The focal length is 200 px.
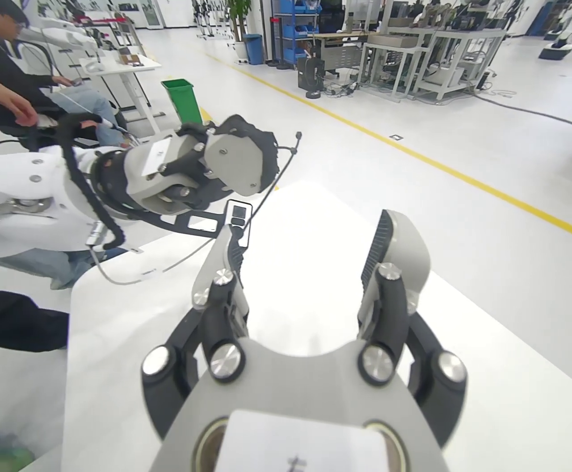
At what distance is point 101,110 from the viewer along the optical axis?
1689 millimetres

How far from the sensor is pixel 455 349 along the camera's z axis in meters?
0.32

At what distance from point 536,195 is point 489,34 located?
2.64 metres

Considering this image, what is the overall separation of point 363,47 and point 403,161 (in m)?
2.55

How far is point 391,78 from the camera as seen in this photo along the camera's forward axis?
349.8 cm

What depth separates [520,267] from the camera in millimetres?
1189

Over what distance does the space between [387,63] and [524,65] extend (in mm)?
3535

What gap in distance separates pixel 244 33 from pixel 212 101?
8.754 ft

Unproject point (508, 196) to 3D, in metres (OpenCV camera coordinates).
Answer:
(1.662, -0.193, 1.616)

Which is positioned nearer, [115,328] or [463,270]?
[115,328]

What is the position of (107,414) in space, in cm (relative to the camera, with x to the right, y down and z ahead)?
(-26.0, 25.6, 26.2)

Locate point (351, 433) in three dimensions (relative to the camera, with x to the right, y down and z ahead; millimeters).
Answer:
(11, 47, 44)

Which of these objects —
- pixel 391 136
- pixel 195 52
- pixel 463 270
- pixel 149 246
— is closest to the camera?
pixel 149 246

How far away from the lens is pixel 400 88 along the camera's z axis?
3.34 meters

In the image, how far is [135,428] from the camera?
254 millimetres

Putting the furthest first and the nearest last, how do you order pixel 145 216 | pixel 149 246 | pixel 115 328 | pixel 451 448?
1. pixel 149 246
2. pixel 115 328
3. pixel 451 448
4. pixel 145 216

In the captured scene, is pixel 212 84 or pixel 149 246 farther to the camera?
pixel 212 84

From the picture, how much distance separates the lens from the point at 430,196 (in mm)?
1619

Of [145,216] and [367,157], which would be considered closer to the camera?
[145,216]

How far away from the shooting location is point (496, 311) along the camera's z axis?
1022 millimetres

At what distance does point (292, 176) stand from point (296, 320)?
5.162ft

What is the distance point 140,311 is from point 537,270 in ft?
6.12

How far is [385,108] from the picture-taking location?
292.9 cm
